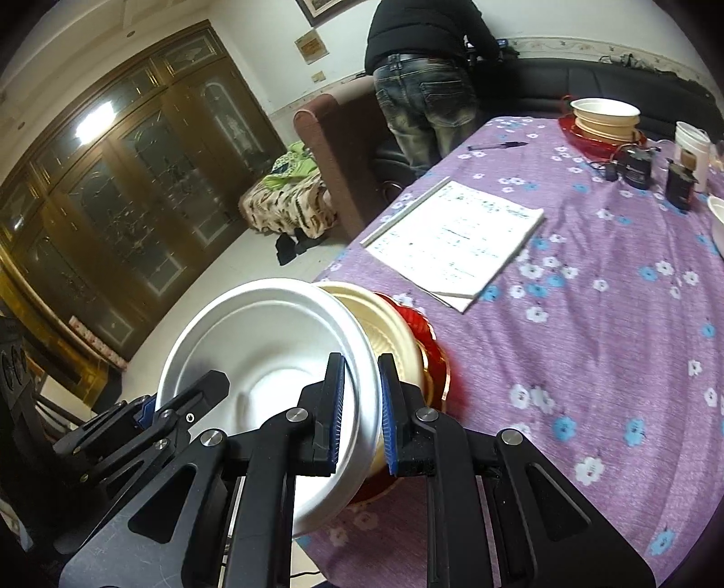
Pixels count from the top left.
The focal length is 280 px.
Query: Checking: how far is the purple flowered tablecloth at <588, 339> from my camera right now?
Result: 18.0 cm
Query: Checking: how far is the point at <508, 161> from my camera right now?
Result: 40.4 cm
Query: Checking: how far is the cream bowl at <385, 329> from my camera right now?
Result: 17.8 cm
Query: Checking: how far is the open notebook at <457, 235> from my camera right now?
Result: 32.5 cm
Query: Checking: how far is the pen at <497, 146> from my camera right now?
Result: 44.4 cm
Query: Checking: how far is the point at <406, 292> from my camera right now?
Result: 30.0 cm
